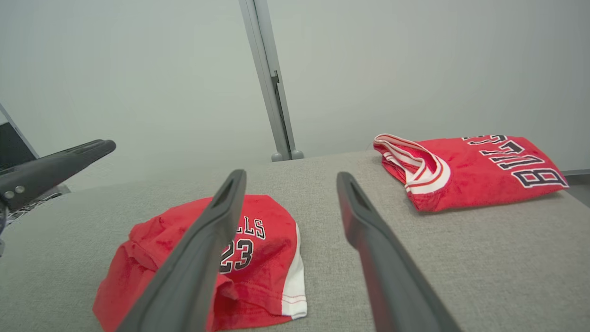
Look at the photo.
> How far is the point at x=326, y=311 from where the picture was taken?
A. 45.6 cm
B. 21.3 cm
B.
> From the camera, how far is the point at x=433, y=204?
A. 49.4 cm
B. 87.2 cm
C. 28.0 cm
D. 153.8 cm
C.
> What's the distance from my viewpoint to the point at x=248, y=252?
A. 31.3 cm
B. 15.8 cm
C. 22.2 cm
C.
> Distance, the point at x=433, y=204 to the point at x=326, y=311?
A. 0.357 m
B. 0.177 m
B.
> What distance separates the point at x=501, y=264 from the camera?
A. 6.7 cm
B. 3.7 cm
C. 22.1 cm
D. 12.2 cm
C.
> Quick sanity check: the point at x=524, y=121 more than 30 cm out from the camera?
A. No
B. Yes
B.
